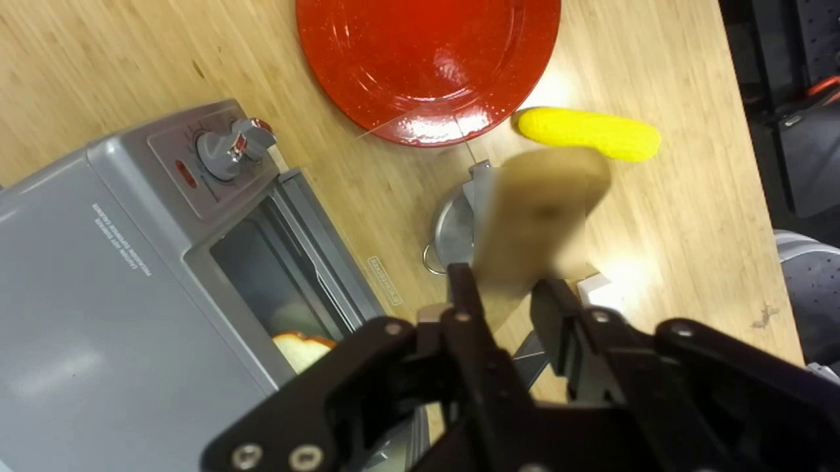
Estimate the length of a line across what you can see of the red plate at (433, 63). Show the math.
True size ≈ 23.1 cm
Edges: (314, 73), (541, 73)
Size in pixels = 541 - 314 = 227 px
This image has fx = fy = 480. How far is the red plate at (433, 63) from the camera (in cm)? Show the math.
Distance = focal length * true size / size in pixels = 480 * 23.1 / 227 = 48.8 cm
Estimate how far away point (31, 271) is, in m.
0.280
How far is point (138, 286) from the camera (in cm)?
28.9
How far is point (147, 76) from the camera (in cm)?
48.5
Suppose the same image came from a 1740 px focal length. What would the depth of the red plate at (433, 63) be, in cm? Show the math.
Distance = focal length * true size / size in pixels = 1740 * 23.1 / 227 = 177.1 cm
